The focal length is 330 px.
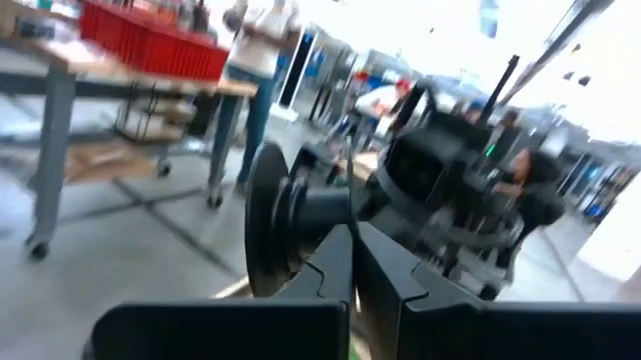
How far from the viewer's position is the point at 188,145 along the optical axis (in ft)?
8.721

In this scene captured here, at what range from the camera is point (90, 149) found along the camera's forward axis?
5.860 feet

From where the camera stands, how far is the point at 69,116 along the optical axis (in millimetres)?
1315

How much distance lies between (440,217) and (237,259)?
2.171m

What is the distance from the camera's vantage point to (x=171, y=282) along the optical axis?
5.952 ft

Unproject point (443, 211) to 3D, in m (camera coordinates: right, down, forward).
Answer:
(0.091, 0.022, 0.243)

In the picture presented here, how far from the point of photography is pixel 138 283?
5.619 ft

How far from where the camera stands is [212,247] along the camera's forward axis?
2257 mm

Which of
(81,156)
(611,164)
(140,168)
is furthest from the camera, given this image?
(611,164)

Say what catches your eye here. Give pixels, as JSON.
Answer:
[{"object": "disc", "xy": [262, 225]}]

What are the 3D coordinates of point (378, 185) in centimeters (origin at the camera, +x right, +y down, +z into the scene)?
(4.5, 0.2, 26.1)

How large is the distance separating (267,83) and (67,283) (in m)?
1.807

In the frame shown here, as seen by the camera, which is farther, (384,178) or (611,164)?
(611,164)

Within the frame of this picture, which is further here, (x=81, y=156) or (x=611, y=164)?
(x=611, y=164)

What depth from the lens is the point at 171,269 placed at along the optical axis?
1.902 m

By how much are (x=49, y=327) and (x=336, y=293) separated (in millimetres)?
1798

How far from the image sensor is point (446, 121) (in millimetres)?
290

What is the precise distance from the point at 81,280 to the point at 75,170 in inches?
21.44
